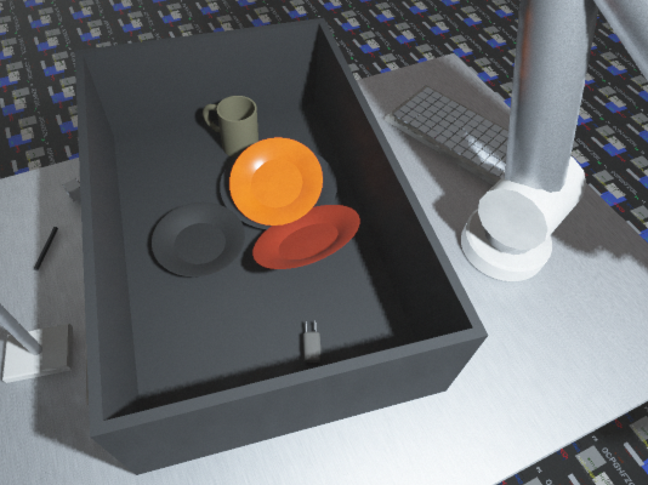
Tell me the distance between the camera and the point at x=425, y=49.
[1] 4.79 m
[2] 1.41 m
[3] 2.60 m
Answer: [3] 2.60 m
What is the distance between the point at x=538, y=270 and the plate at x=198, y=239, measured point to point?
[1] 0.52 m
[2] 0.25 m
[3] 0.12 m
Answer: [1] 0.52 m
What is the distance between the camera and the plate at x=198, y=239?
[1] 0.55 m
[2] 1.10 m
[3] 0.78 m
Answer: [3] 0.78 m
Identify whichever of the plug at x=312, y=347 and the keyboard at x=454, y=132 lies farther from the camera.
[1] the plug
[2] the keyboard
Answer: [2] the keyboard
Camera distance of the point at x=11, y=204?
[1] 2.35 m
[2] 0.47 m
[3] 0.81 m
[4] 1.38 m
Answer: [3] 0.81 m
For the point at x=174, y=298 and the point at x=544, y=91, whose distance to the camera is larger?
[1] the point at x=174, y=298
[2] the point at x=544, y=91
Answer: [1] the point at x=174, y=298
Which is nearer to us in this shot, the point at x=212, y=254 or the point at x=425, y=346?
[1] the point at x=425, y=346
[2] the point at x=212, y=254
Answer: [1] the point at x=425, y=346
